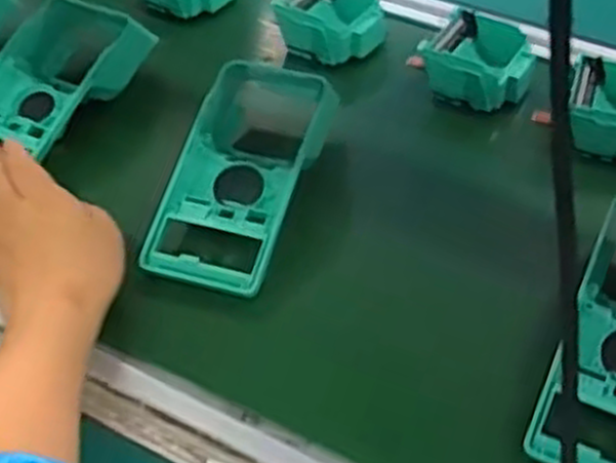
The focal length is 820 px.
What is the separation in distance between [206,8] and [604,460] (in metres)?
0.500

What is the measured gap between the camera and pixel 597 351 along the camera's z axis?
462mm

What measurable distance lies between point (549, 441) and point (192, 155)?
293 mm

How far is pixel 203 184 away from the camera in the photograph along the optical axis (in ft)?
1.833

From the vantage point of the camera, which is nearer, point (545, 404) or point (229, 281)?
point (545, 404)

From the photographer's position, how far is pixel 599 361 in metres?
0.459

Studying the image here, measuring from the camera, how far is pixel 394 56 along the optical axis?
690 millimetres

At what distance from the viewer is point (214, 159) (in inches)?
22.39

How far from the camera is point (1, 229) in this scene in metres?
0.500

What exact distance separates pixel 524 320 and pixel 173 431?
0.213m

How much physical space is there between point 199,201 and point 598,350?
26.8 cm

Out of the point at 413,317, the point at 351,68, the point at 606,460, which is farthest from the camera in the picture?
the point at 351,68

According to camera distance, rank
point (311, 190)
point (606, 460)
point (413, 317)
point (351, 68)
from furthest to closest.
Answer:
point (351, 68) → point (311, 190) → point (413, 317) → point (606, 460)

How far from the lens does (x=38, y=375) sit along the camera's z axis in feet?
1.369

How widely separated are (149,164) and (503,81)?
0.282 metres

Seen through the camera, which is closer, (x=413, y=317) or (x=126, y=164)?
(x=413, y=317)

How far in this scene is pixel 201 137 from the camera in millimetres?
567

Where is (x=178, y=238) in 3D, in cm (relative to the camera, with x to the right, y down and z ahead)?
(-8.8, 0.5, 55.7)

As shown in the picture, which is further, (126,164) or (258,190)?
(126,164)

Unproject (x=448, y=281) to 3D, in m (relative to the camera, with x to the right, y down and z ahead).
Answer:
(0.090, 0.032, 0.520)

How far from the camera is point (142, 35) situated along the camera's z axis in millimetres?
639

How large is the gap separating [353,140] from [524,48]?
0.165 meters

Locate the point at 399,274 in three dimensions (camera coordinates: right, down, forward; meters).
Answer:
(0.060, 0.028, 0.531)
